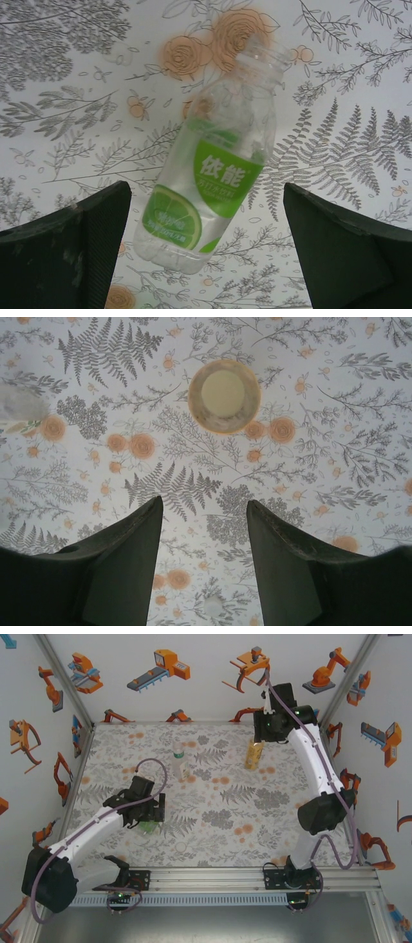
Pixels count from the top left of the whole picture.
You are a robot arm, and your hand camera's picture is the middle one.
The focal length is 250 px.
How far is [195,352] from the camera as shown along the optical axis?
36.4 centimetres

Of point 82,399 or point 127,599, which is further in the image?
point 82,399

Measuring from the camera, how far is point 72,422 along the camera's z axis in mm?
397

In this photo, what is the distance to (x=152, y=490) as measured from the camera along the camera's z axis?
411 mm

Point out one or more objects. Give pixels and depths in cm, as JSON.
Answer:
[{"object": "amber bottle", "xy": [224, 396], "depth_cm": 17.7}]

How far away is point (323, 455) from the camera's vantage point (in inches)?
15.07

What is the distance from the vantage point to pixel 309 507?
0.400 metres

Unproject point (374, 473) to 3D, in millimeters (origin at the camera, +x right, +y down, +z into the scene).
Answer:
(255, 4, 383)

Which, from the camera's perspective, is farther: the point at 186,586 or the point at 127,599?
the point at 186,586

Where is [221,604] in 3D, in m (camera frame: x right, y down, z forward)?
(0.026, 0.238, 0.446)

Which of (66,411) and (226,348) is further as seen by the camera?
(66,411)

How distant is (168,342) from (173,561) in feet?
1.143

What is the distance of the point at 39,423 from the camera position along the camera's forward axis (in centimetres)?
39.4

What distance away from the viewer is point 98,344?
370mm

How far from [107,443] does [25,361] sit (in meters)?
0.170

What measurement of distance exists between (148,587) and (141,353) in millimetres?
347

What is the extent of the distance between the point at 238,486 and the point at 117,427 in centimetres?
21.1

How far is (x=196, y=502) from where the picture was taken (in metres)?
0.410
